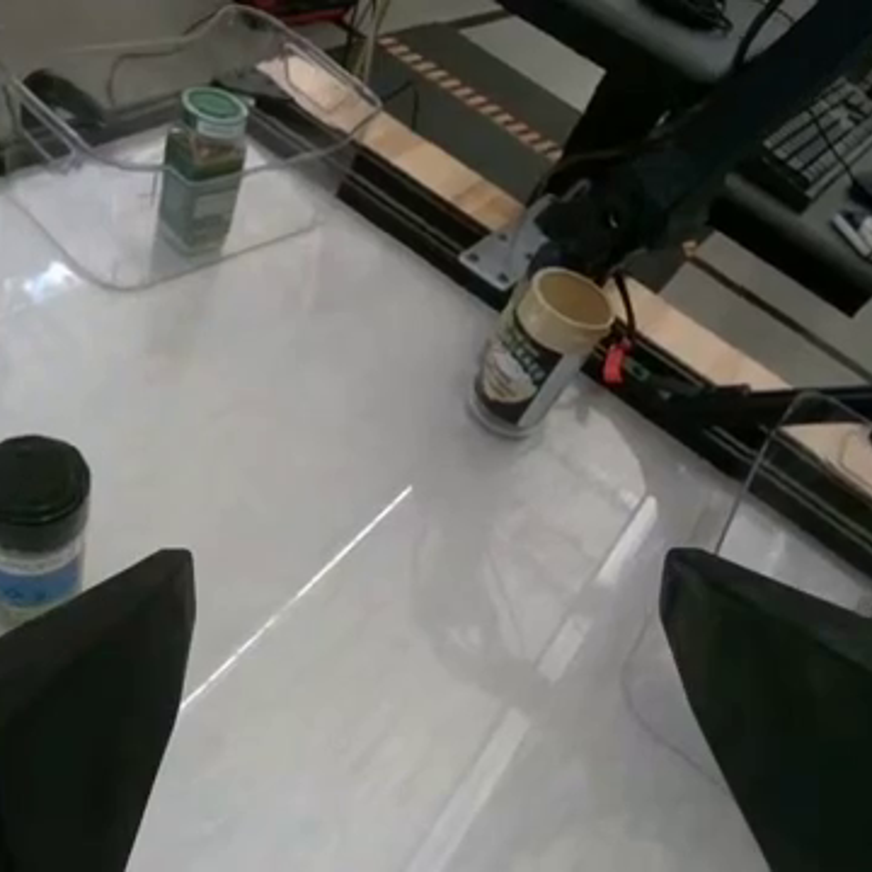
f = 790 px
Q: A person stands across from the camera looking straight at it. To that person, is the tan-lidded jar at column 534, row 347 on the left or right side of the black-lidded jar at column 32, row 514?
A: left
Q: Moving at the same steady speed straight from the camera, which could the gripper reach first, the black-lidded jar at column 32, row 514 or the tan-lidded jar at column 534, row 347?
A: the black-lidded jar
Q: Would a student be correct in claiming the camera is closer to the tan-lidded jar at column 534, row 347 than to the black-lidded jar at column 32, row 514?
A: no
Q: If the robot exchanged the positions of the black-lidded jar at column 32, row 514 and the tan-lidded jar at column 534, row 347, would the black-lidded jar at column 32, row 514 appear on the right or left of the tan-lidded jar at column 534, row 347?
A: right
